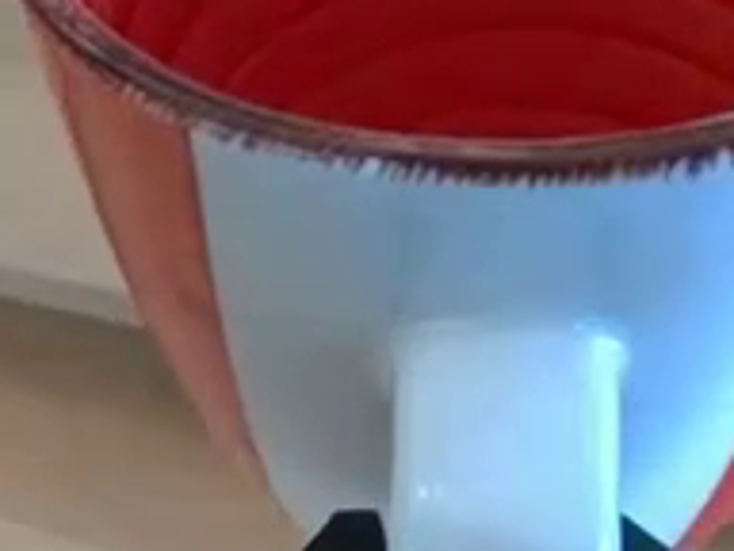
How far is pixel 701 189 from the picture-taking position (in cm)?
8.6

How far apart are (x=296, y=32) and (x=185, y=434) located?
171mm

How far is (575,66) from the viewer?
0.16 meters

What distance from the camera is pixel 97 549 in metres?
0.28

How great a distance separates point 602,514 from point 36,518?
0.23 meters

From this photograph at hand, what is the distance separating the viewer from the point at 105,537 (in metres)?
0.28

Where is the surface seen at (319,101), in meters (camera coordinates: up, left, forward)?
(0.021, 0.006, 0.157)

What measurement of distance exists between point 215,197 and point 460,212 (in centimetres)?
1.9

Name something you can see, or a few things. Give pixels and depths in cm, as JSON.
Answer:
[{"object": "red mug", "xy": [521, 13], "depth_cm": 15.7}]

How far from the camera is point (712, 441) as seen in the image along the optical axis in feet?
0.35

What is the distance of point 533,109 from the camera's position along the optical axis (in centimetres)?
16.5

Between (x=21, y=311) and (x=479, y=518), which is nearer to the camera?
(x=479, y=518)

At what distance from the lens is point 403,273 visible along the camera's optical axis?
0.09m

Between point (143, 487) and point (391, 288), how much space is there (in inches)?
8.42

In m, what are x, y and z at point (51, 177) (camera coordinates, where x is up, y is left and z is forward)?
(0.023, 0.075, 0.298)

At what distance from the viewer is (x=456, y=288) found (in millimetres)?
92

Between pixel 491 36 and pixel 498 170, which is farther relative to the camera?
pixel 491 36
